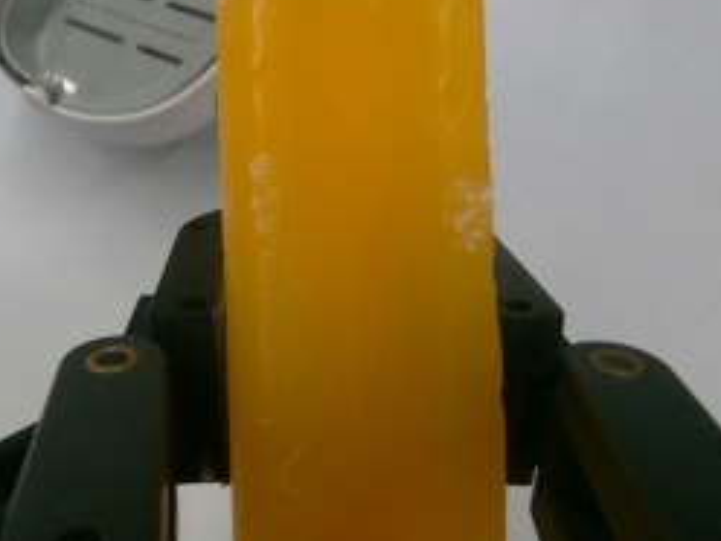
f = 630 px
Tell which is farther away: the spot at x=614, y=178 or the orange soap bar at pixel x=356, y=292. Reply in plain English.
It's the spot at x=614, y=178.

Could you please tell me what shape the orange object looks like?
It looks like a long rectangular bar.

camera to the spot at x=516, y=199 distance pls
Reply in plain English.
Around 0.220 metres.

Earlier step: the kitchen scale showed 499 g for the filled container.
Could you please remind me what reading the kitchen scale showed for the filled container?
The kitchen scale showed 499 g.

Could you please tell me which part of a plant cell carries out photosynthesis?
The chloroplast

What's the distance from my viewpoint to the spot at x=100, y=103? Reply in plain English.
It's 0.167 metres away.

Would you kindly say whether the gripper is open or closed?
The gripper is closed around an object, with its jaws held apart by it.

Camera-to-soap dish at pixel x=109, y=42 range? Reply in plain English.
Roughly 0.171 metres from the viewpoint.

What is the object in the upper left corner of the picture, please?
A slotted grey and white dish

